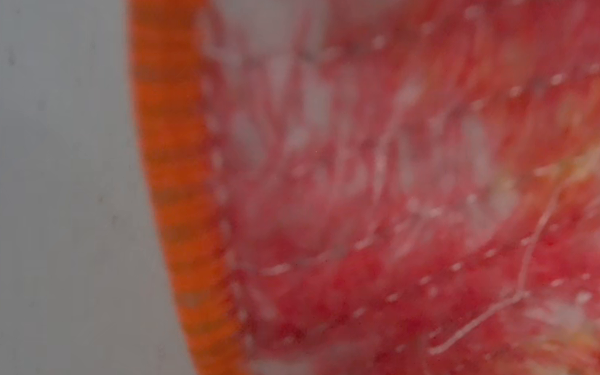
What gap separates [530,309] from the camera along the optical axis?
7.5 cm

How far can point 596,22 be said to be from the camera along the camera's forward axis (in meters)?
0.068

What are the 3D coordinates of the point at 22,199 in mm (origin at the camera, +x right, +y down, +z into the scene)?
(-46, 3, 94)

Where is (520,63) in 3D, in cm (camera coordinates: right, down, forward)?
(3.1, -1.6, 6.8)

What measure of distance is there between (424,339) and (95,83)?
6.8cm

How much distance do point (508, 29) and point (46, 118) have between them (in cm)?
7.5

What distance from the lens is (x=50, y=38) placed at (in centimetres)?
9.4

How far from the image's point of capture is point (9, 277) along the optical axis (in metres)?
0.095

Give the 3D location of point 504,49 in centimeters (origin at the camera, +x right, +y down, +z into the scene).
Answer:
(2.9, -1.7, 6.8)

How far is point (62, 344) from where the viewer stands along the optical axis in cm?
9.6

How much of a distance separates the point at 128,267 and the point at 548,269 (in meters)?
0.073

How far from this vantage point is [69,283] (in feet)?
0.310

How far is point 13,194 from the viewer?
0.311 ft

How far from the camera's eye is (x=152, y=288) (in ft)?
0.305

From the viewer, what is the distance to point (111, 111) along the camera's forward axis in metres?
0.092
